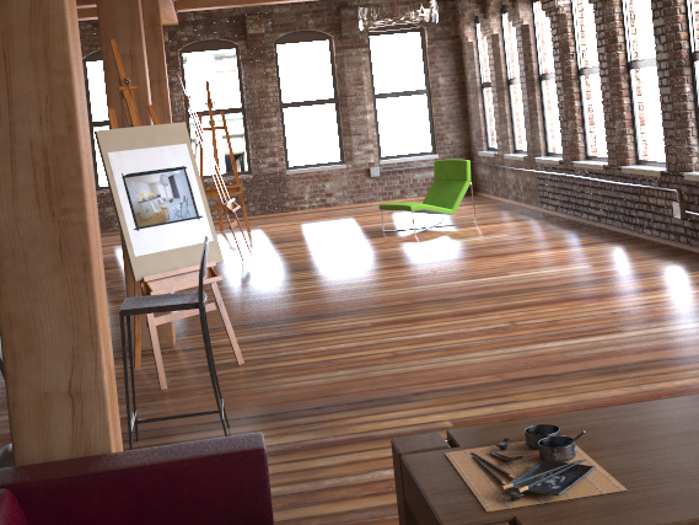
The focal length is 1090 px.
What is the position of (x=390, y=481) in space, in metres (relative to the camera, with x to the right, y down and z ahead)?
(0.17, 0.89, 4.62)

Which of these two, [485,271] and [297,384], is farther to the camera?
[485,271]

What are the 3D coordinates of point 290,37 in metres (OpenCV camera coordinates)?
(-0.93, -3.53, 16.86)

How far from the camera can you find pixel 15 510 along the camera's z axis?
120 inches

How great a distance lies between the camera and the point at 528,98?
13.9 metres

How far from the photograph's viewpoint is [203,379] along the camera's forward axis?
675 cm

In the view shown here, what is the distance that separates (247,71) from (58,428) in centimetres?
1381

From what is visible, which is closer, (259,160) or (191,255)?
(191,255)

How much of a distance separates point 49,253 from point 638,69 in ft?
27.8

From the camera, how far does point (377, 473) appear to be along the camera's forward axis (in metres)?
4.73

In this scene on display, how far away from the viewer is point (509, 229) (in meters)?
12.4

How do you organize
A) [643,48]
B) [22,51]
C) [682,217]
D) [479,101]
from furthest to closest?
[479,101] > [643,48] > [682,217] > [22,51]

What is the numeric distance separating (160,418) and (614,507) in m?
3.16

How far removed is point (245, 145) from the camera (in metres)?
17.0

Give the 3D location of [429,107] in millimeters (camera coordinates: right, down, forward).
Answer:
(1280, -2474, 17277)

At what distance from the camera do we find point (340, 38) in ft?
55.1

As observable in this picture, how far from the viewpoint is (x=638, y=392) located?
5.50m

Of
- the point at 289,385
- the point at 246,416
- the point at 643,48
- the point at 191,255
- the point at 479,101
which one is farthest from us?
the point at 479,101

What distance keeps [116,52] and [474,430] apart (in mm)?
4429

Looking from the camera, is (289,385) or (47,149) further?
(289,385)

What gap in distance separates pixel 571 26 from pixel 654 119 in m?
2.25

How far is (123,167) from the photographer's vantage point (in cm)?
670

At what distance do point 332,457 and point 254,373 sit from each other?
1.84m
